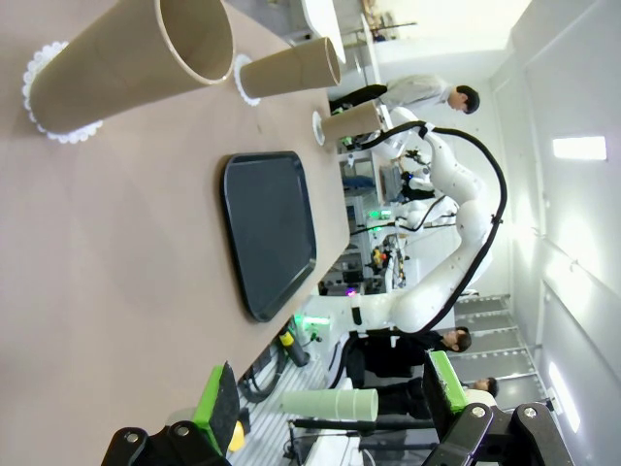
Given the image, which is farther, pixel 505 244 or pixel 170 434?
pixel 505 244

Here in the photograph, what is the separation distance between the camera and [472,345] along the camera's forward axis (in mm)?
4246

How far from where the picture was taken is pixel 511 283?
4.635 m

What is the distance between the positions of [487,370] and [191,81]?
4556 mm

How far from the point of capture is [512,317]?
4493 millimetres

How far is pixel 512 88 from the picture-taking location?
343.1 cm

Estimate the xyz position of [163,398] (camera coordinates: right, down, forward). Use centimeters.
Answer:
(-15.4, 16.9, 32.8)

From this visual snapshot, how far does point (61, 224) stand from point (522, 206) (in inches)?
183.57

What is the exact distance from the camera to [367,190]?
2761 mm

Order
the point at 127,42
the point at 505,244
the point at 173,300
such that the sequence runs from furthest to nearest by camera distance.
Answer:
the point at 505,244 > the point at 173,300 > the point at 127,42

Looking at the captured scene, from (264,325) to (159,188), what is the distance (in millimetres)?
295

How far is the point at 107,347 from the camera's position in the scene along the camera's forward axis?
0.892 ft

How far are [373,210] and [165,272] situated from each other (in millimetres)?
2540

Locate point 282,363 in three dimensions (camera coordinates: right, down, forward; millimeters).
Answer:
(-72, 341, 929)

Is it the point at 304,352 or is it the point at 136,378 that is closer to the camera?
the point at 136,378

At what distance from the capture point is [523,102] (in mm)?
3217

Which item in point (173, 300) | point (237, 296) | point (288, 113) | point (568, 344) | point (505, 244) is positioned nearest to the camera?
point (173, 300)

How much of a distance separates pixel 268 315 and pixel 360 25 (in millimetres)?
3778

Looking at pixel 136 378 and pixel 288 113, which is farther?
pixel 288 113

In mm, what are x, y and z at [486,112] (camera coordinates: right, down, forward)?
(2501, -1784, 4358)

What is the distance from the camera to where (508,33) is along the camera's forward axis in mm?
3054

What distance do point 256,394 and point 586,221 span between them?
9.539 feet

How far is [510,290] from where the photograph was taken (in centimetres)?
466.8
